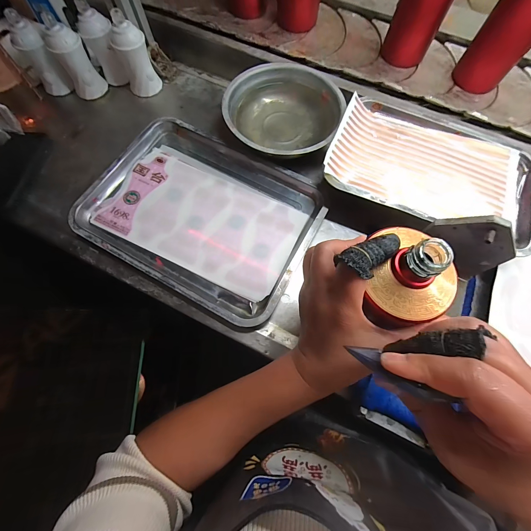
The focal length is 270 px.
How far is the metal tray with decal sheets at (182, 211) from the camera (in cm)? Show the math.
Endpoints: (90, 185), (283, 294)
Physical size ≈ 34.5 cm
Size in the image = √((283 - 90)² + (294 - 185)²) = 222 px
Distance from the camera = focal length · physical size / size in the image = 270 · 34.5 / 222 = 42.0 cm
